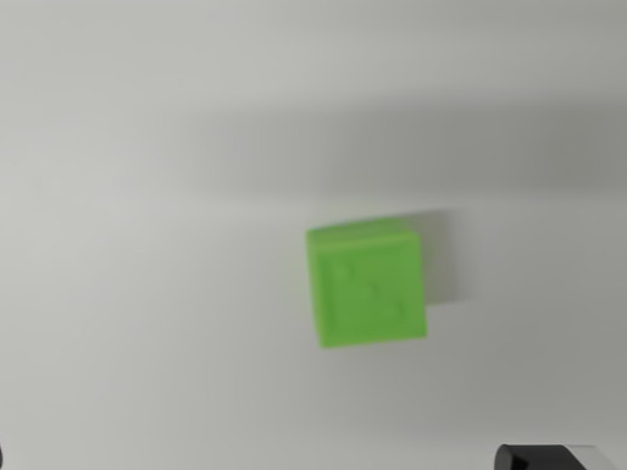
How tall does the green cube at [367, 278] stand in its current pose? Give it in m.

0.053

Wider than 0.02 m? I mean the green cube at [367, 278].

yep

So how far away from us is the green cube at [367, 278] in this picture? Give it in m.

0.310

